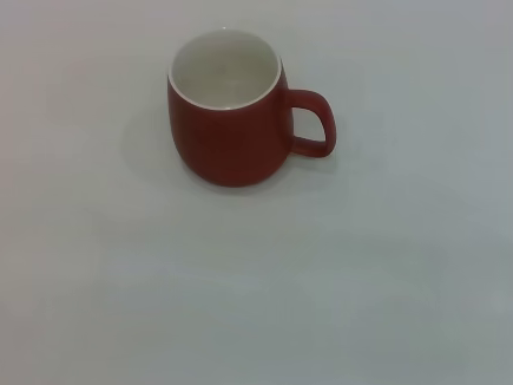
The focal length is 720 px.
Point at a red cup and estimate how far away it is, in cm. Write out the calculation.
Pixel: (217, 110)
Edges: (216, 31), (271, 174)
Size in the image = √((271 − 216)² + (174 − 31)²) = 153 px
Real size ≈ 10.9 cm
Distance from the camera = focal length × real size / size in the image = 720 × 10.9 / 153 = 51.3 cm
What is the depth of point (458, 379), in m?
0.48
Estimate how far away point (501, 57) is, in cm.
62.2
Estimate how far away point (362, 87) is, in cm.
60.3
